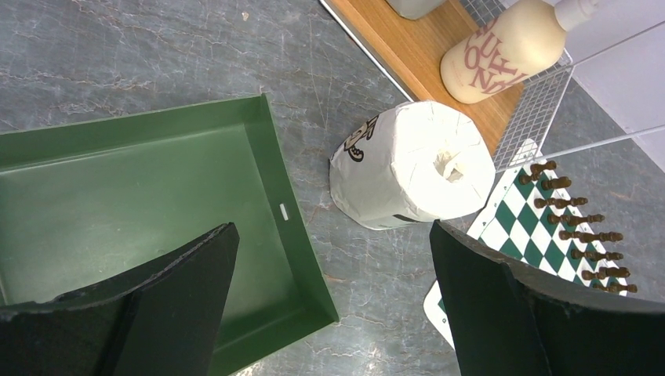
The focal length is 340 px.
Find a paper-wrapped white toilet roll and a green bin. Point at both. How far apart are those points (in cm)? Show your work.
Paper-wrapped white toilet roll: pixel (412, 166), depth ~ 25.3 cm
Green bin: pixel (121, 184), depth ~ 25.5 cm
Difference across the image ~ 22.0 cm
Depth difference = 25.5 - 25.3 = 0.2 cm
Total distance = sqrt(difference across the image**2 + depth difference**2) = sqrt(22.0**2 + 0.2**2) = 22.0 cm
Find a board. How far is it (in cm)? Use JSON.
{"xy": [511, 227], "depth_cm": 46.0}
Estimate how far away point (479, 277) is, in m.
0.099
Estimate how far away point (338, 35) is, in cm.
38.1
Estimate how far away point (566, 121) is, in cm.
58.5
